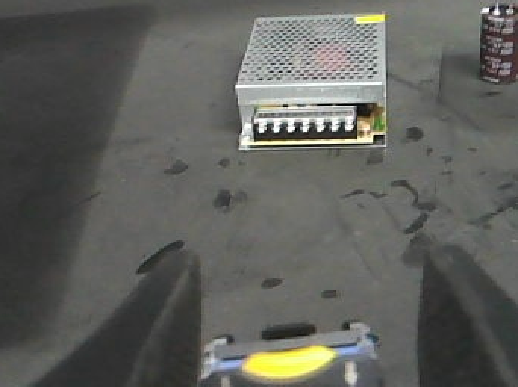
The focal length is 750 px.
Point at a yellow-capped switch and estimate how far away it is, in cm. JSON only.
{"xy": [288, 365], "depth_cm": 11.1}
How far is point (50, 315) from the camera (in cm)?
37.7
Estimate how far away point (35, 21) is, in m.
0.69
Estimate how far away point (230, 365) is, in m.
0.11
